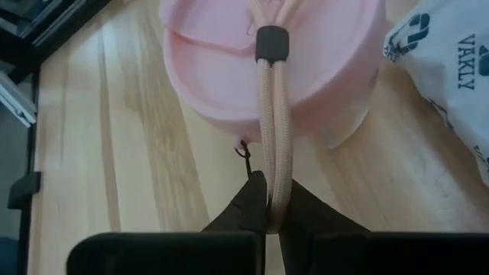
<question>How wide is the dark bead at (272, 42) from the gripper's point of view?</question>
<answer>12 mm</answer>
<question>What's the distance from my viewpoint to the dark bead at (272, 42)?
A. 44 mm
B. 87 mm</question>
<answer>B</answer>
